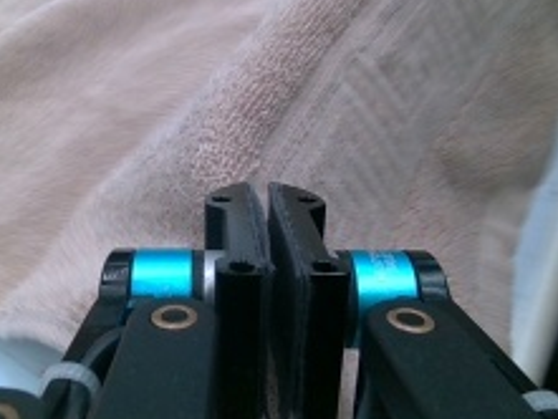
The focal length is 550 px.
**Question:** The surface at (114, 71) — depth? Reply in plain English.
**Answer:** The depth of the surface at (114, 71) is 283mm.

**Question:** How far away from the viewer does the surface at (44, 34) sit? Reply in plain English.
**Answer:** The surface at (44, 34) is at a depth of 291mm.

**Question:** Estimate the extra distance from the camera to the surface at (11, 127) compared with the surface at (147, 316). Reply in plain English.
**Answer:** Behind the surface at (147, 316), at a greater camera distance, sits the surface at (11, 127), by 191mm.

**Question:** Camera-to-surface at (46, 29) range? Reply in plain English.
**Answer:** From where the picture was taken, the surface at (46, 29) is about 292mm away.

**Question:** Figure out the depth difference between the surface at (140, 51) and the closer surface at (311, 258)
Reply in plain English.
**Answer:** Behind the surface at (311, 258), at a greater camera distance, sits the surface at (140, 51), by 206mm.

